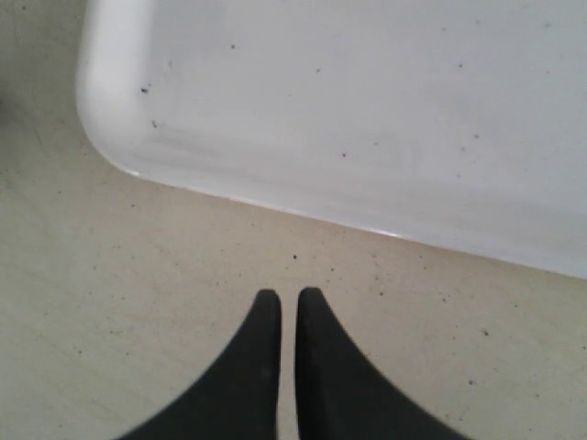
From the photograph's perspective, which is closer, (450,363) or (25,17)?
(450,363)

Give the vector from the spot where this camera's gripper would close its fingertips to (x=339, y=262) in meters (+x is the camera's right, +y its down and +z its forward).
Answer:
(0.017, -0.010, 0.038)

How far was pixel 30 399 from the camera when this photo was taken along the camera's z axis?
18.0cm

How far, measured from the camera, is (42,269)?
17.8cm

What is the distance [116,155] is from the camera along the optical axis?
0.17 m

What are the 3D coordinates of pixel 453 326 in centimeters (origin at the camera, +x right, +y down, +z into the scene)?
(5.4, 4.2, 15.3)

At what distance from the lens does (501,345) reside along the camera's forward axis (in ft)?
0.49

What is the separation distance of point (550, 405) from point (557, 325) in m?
0.03

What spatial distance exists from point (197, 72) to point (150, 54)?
0.02 m

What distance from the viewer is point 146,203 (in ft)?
0.56

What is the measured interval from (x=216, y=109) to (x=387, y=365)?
0.355 feet

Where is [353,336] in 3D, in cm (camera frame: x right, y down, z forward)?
(2.2, 4.8, 15.8)

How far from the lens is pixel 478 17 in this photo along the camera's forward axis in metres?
0.15

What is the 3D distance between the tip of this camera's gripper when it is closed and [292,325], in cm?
0.5

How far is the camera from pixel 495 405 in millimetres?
151

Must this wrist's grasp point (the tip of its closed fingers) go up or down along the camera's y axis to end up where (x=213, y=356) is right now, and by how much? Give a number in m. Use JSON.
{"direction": "down", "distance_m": 0.025}

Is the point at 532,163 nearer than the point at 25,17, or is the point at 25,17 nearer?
the point at 532,163

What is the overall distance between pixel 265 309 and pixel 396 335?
71 millimetres

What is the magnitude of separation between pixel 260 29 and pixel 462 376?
137 millimetres

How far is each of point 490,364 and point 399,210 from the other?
5.9 centimetres

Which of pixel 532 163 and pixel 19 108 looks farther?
pixel 19 108

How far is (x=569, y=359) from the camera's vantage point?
0.15 meters

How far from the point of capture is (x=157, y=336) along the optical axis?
17.0 centimetres

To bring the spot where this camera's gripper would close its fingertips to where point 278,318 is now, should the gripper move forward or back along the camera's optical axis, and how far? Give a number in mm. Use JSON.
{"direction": "back", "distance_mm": 21}

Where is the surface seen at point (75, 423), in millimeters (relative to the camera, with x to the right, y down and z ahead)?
(-84, 86, 177)
